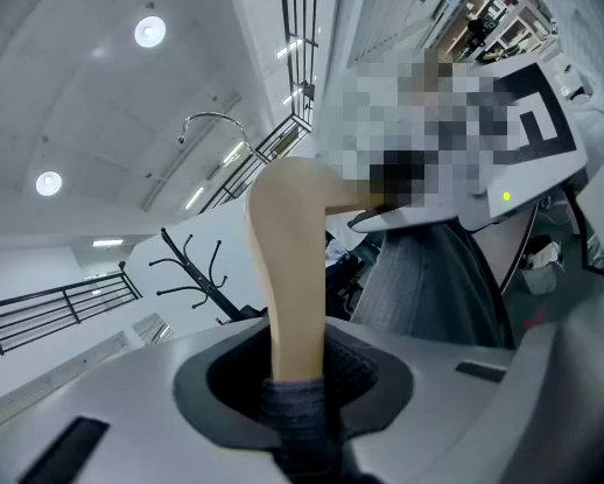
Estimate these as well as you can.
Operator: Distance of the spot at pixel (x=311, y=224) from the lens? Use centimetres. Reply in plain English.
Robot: The spot at pixel (x=311, y=224) appears at a camera distance of 10.7 cm.
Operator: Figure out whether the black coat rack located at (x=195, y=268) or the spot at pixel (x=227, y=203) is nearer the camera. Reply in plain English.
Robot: Comparing how far the spot at pixel (x=227, y=203) and the black coat rack located at (x=195, y=268) are from the camera, the nearer is the black coat rack located at (x=195, y=268).
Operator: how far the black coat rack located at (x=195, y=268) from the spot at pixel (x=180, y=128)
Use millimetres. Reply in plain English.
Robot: Taking depth into account, the black coat rack located at (x=195, y=268) and the spot at pixel (x=180, y=128) are 5156 mm apart.
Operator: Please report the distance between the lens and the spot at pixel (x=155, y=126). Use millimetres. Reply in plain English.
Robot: From the viewpoint of this photo, the spot at pixel (x=155, y=126) is 3002 mm away.
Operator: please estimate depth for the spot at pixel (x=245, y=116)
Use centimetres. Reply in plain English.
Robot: From the lens, the spot at pixel (x=245, y=116) is about 484.7 cm away.
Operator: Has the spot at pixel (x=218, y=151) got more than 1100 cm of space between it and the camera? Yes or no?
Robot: no
